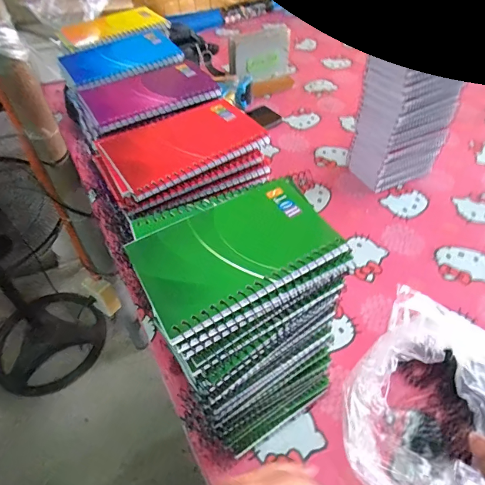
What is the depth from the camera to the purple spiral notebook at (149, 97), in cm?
41.0
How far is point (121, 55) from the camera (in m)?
0.457
